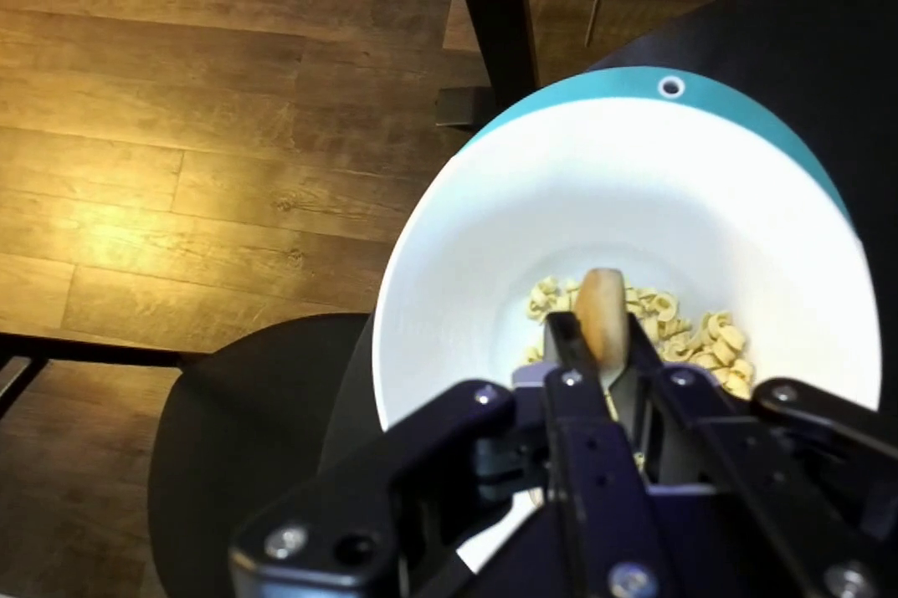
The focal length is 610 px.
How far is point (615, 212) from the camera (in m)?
0.43
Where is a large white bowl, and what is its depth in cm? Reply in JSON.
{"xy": [628, 185], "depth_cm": 40.0}
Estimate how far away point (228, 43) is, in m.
1.42
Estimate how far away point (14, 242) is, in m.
1.44
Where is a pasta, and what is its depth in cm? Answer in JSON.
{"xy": [710, 348], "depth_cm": 42.7}
